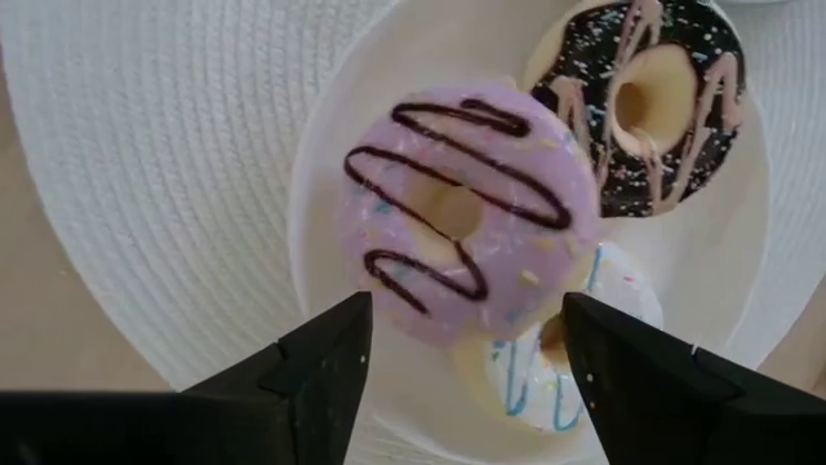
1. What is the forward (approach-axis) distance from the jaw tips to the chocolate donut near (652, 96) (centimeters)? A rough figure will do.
6 cm
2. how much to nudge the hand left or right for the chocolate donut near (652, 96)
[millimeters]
73 mm right
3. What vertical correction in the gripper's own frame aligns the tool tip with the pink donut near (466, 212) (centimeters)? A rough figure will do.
2 cm up
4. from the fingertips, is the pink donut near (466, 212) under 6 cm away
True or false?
true
